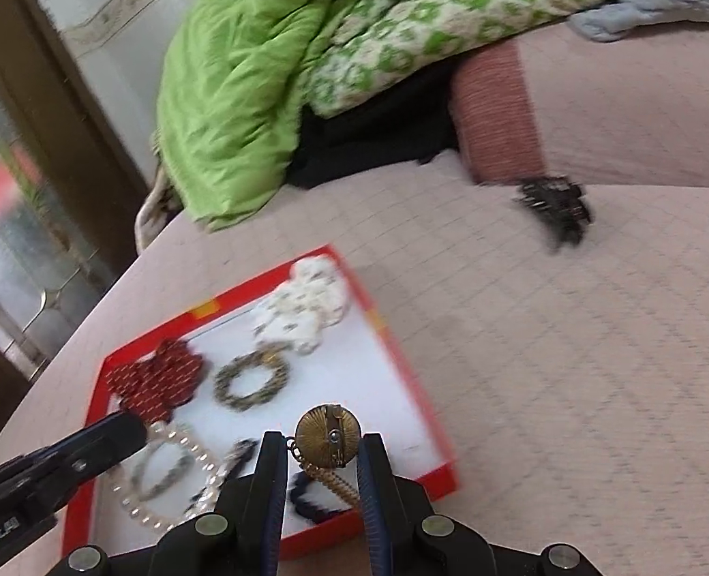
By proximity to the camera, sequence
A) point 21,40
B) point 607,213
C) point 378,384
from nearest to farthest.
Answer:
point 378,384
point 607,213
point 21,40

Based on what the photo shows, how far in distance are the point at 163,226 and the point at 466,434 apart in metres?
0.722

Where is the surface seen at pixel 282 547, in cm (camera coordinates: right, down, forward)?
(-3.4, 12.7, 17.5)

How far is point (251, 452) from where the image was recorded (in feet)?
0.822

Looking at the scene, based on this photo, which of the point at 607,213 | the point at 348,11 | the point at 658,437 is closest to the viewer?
the point at 658,437

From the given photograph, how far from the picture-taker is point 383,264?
1.296ft

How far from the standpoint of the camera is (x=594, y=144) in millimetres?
404

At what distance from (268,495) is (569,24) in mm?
540

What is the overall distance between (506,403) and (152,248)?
1.997 ft

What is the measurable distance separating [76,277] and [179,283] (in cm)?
56.9

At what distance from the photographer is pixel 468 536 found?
72mm

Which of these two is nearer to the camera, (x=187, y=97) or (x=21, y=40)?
(x=187, y=97)

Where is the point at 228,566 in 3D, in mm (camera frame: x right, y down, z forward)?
(-23, 53, 65)

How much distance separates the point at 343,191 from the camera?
0.524 metres

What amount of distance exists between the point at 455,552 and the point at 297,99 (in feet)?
1.998

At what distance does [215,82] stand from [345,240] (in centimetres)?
33.7

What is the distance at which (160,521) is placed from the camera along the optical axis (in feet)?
0.739

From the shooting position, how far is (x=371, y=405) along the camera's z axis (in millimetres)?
260

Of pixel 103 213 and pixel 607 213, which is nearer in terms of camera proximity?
pixel 607 213

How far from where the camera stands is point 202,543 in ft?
0.215

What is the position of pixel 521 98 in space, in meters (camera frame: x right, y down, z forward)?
(0.194, -0.222, 0.424)

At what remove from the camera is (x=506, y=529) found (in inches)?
6.92

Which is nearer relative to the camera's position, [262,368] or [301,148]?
[262,368]
